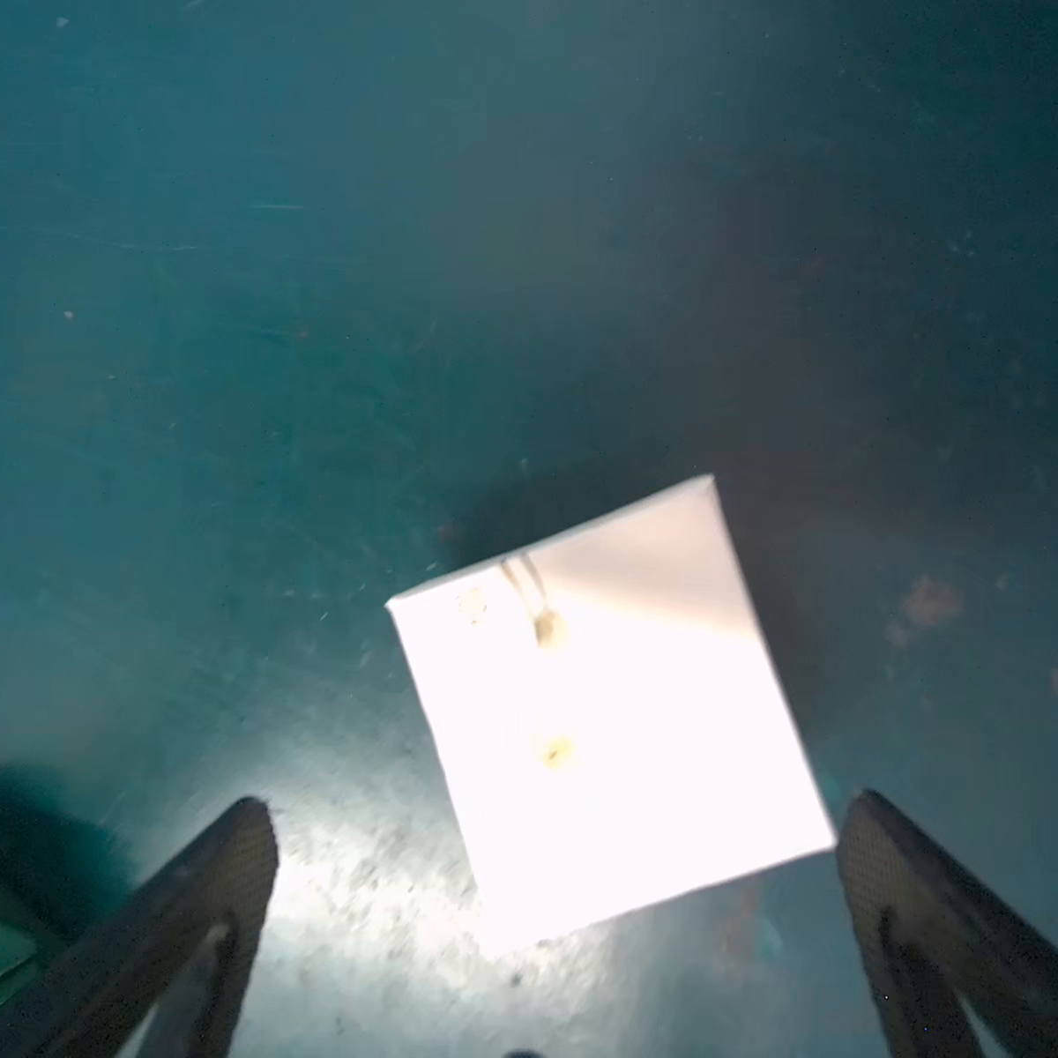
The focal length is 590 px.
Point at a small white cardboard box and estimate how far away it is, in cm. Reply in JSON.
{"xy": [628, 777], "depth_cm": 14.8}
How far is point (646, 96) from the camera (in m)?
0.189
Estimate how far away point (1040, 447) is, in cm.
17.4
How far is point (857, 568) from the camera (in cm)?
17.8
